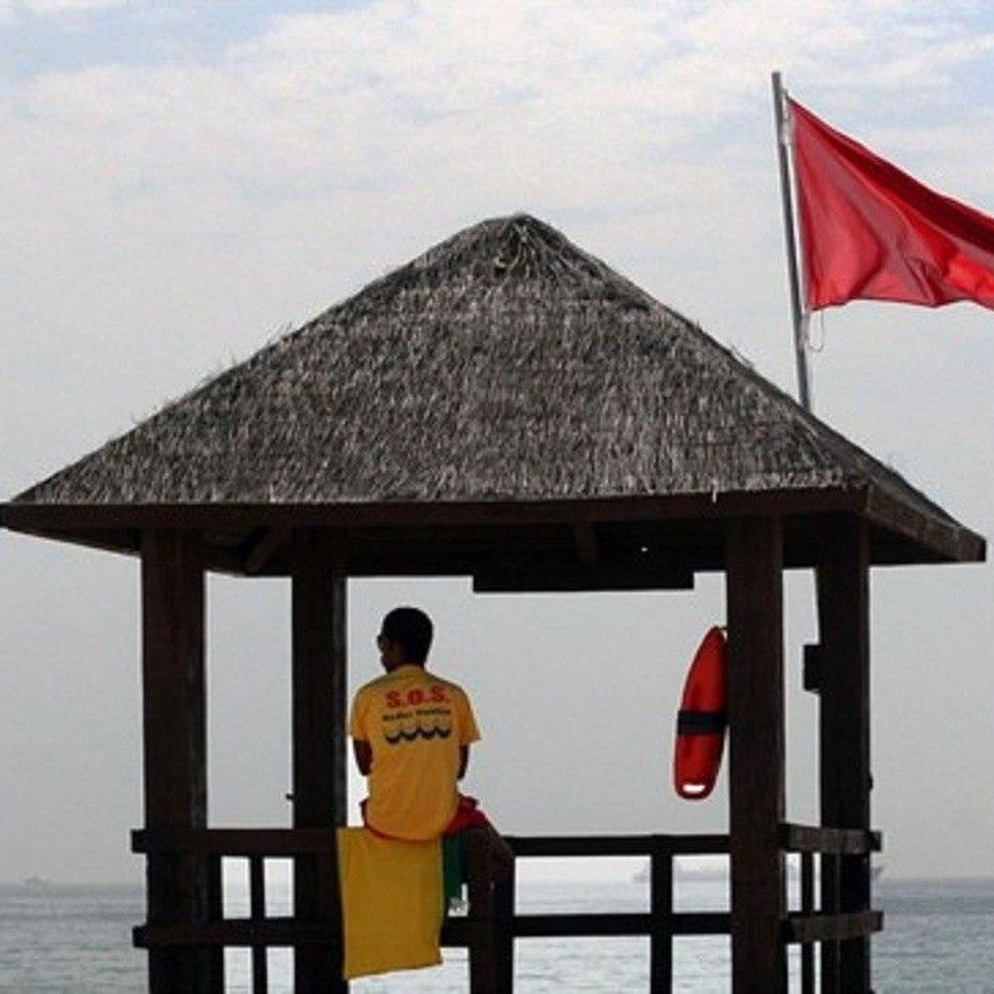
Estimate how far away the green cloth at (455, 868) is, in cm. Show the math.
Endpoints: (453, 835), (453, 909)
Physical size ≈ 28.6 cm
Size in the image = 909 − 835 = 74 px
Focal length ≈ 3790 px
Depth = focal length × physical size ÷ size in the image = 3790 × 28.6 ÷ 74 = 1464.8 cm
